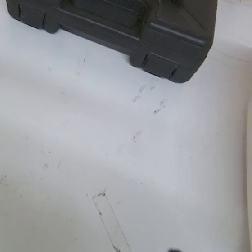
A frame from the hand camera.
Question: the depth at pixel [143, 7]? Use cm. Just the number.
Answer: 33.3

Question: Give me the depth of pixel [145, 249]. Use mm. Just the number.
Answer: 254

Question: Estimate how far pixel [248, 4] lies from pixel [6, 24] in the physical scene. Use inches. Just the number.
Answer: 14.4

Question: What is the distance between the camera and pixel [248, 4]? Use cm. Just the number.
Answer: 49.5

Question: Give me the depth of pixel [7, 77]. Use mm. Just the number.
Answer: 298

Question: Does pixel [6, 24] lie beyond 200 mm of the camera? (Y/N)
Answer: Y.

